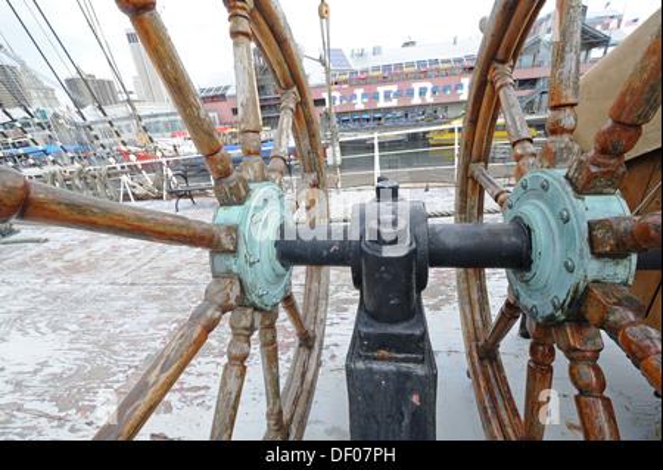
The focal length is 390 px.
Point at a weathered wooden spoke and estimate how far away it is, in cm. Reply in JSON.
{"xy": [171, 361], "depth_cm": 63.3}
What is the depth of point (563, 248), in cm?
65.3
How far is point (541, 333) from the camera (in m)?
0.788
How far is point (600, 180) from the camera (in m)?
0.616
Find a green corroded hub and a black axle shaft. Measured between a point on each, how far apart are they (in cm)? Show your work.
Green corroded hub: at (562, 245), depth ≈ 65.6 cm
Black axle shaft: at (438, 246), depth ≈ 73.1 cm
Gap in the image plane ≈ 19.0 cm
Depth gap = 73.1 - 65.6 = 7.5 cm
Distance = √(gap in the image plane² + depth gap²) = √(19.0² + 7.5²) = 20.4 cm
